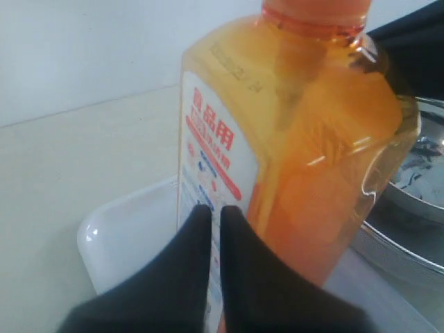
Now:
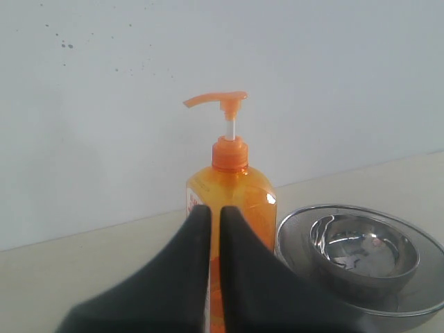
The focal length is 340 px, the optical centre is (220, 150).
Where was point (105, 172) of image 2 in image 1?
out of view
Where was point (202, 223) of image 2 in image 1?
on the gripper
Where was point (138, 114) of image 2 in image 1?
out of view
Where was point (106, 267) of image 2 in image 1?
[22, 193]
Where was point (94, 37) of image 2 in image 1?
out of view
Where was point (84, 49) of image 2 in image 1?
out of view
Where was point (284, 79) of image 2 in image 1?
out of view
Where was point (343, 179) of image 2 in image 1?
hidden
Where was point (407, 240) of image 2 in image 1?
out of view
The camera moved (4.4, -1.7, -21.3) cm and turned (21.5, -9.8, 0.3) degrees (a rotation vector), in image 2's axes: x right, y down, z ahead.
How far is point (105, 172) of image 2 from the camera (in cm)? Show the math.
Same point in image 1: out of view, so can't triangulate
Depth ≈ 58.2 cm
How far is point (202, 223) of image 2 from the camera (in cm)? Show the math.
Same point in image 1: it moves with the camera, so can't triangulate
Depth ≈ 10.0 cm
